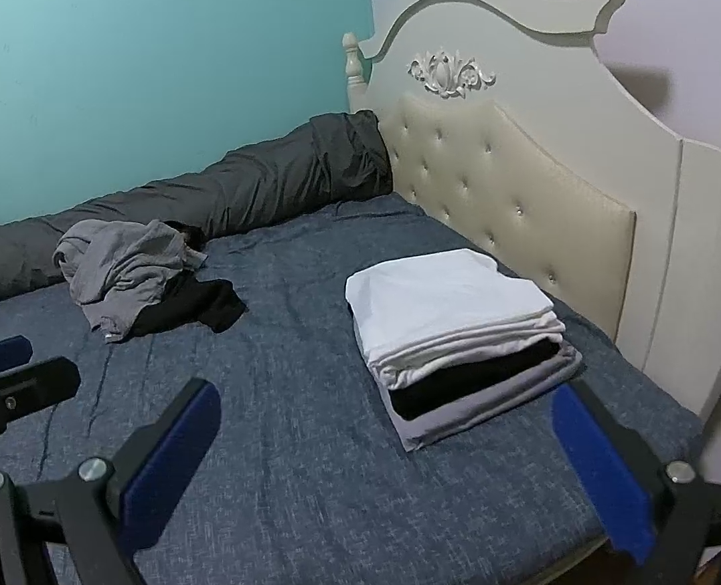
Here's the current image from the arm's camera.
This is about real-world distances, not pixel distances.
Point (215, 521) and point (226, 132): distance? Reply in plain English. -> About 123.6 cm apart.
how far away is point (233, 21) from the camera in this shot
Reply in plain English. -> Its depth is about 110.0 cm.
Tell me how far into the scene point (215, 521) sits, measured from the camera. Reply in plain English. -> Point (215, 521) sits about 41.5 cm away.
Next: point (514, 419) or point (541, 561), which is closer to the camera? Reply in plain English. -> Point (541, 561) is nearer.
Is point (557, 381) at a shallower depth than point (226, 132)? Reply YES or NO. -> YES
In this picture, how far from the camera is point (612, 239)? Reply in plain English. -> 48.8 cm, roughly.
